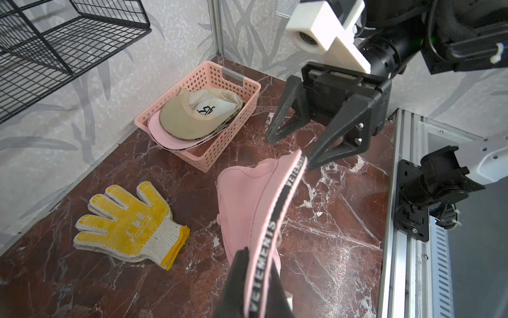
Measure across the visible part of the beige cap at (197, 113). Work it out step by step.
Physical span ≈ 18.4 cm
Edges: (159, 113), (236, 114)
Span in pixels = √((236 - 159)² + (114 - 113)²) = 77 px
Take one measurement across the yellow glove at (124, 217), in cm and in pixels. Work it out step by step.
Physical span ≈ 23.4 cm
Edges: (88, 208), (188, 234)
Span in pixels = √((188 - 88)² + (234 - 208)²) = 103 px
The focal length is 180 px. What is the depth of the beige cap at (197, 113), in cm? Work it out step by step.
Distance = focal length × physical span / span in pixels = 180 × 18.4 / 77 = 43.0 cm
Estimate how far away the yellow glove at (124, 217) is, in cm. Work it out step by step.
Distance = focal length × physical span / span in pixels = 180 × 23.4 / 103 = 40.9 cm
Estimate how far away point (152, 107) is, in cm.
46.5
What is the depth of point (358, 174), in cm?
48.8
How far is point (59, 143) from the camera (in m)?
0.406
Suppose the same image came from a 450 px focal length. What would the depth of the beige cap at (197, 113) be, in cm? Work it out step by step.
Distance = focal length × physical span / span in pixels = 450 × 18.4 / 77 = 107.5 cm
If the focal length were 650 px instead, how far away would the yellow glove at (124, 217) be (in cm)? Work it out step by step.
Distance = focal length × physical span / span in pixels = 650 × 23.4 / 103 = 147.7 cm
